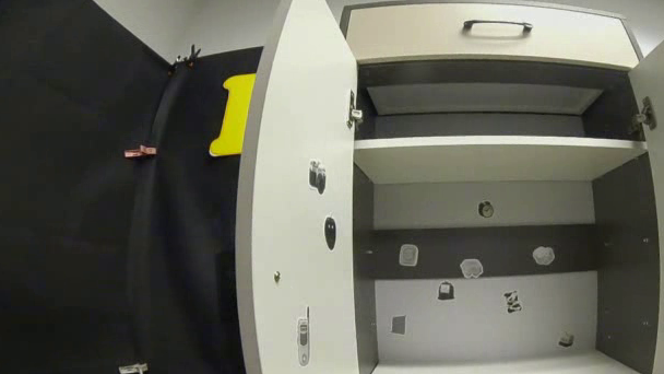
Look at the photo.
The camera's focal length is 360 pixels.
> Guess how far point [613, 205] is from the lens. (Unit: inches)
19.5
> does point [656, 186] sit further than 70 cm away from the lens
Nope
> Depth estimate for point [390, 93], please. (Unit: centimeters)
66.6
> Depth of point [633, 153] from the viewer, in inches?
15.9
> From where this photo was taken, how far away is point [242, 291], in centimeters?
23.8
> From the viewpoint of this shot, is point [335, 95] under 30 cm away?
Nope
